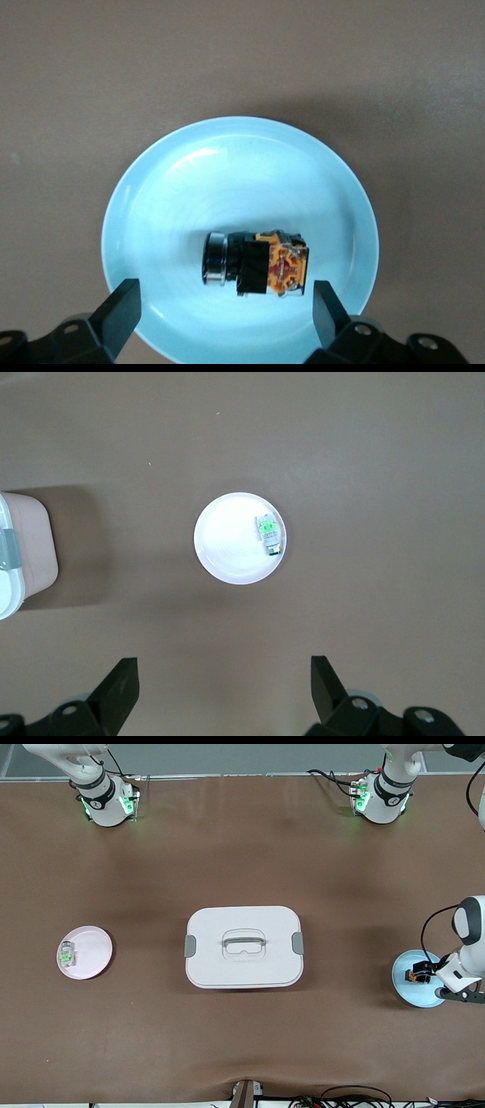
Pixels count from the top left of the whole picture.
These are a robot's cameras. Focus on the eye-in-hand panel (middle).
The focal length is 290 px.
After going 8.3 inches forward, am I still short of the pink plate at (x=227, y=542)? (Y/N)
Y.
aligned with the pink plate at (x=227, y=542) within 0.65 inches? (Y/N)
N.
